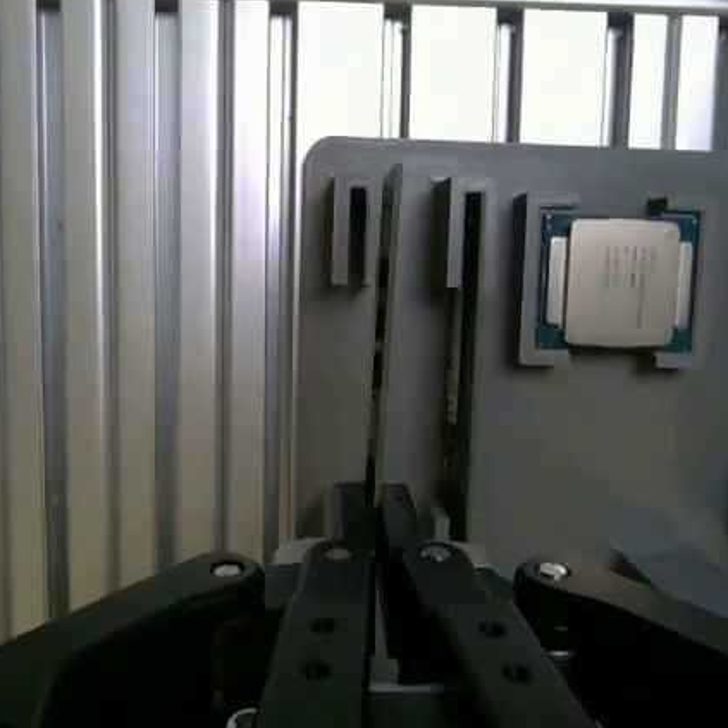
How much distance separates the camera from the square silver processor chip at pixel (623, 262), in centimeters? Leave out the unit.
22.2
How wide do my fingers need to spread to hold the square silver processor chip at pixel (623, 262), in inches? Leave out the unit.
1.5
